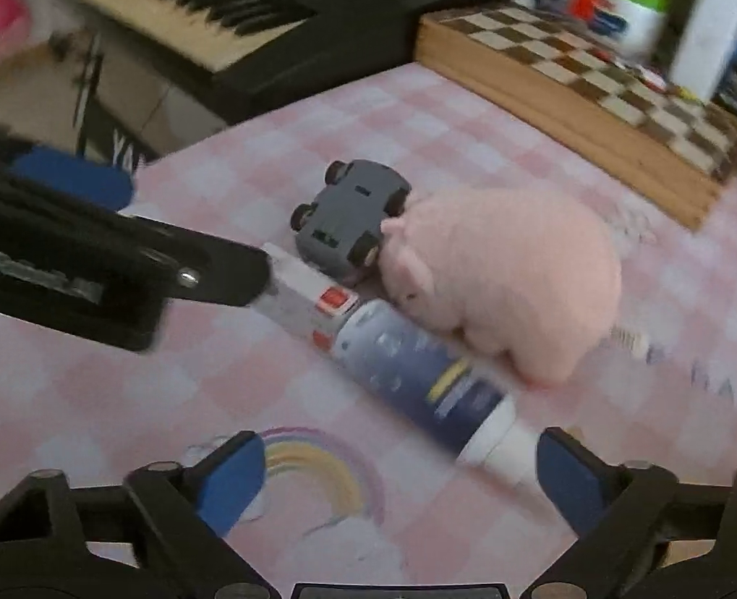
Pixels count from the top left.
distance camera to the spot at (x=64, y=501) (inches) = 3
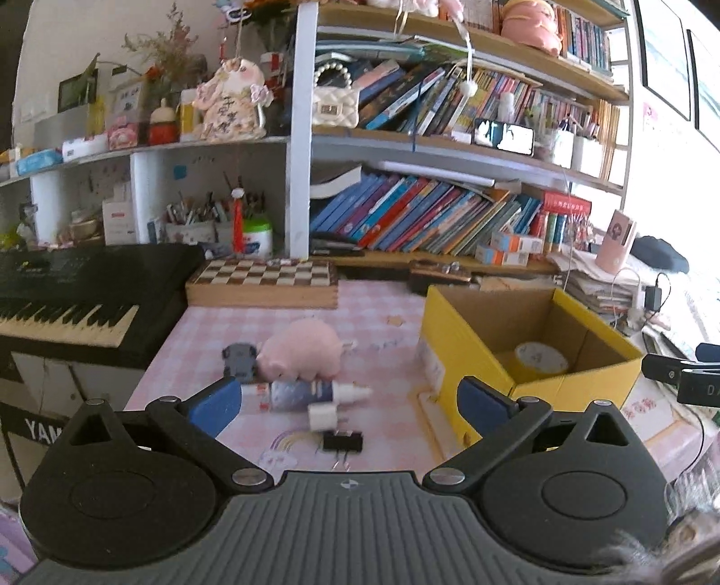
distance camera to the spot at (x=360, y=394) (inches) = 15
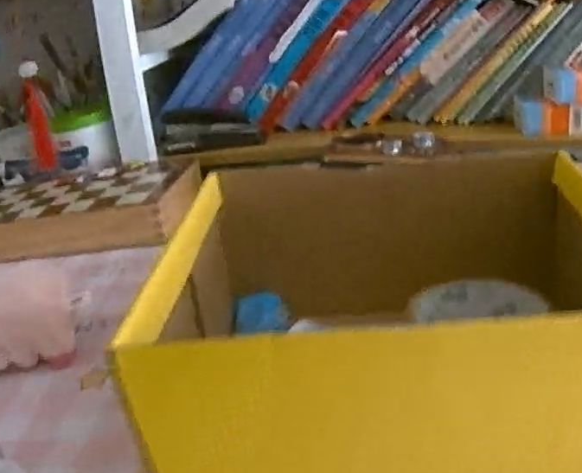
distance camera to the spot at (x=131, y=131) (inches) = 30
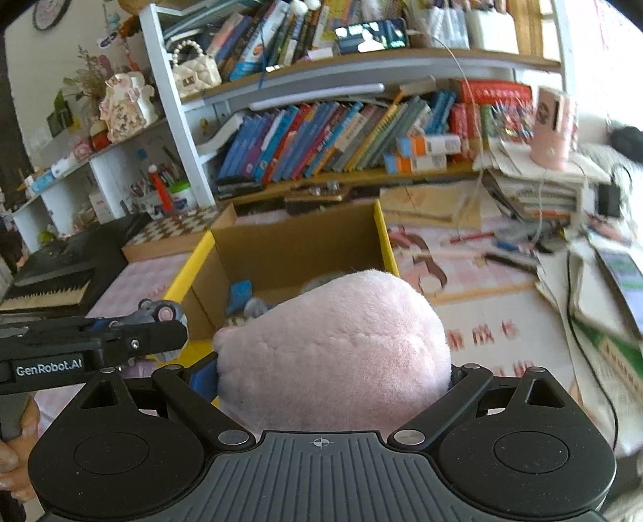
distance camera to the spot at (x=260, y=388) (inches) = 3
